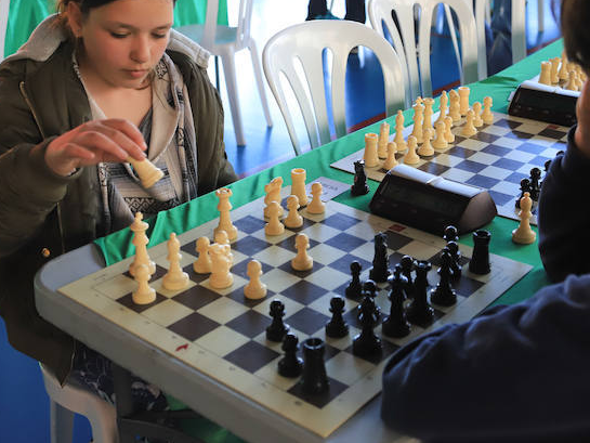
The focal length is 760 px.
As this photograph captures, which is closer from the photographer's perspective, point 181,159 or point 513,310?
point 513,310

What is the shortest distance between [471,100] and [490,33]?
2011mm

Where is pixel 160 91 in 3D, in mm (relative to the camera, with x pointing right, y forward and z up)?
(-319, 1815, 310)

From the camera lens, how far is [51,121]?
163 centimetres

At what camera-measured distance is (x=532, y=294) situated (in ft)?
4.21

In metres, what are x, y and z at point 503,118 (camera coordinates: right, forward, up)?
(0.59, 2.11, 0.29)

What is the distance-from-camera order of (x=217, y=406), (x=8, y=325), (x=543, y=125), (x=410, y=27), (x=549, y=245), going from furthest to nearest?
(x=410, y=27), (x=543, y=125), (x=8, y=325), (x=549, y=245), (x=217, y=406)

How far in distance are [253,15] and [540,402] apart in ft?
18.9

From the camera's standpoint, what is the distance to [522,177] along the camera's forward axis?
5.74 ft

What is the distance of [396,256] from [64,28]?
0.90 meters

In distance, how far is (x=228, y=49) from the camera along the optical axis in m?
4.00

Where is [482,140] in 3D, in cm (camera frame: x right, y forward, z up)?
(49, 196, 21)

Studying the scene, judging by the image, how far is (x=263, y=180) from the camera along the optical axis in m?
1.73

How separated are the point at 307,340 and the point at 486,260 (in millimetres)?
439

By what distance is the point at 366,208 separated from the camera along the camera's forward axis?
5.23 feet

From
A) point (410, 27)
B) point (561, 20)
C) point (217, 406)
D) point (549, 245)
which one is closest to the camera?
point (561, 20)

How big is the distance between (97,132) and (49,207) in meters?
0.24

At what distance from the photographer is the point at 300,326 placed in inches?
46.7

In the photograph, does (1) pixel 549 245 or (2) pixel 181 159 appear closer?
(1) pixel 549 245

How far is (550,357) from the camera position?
0.77m

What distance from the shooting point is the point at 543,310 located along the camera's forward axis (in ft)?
2.65

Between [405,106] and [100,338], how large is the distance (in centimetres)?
167
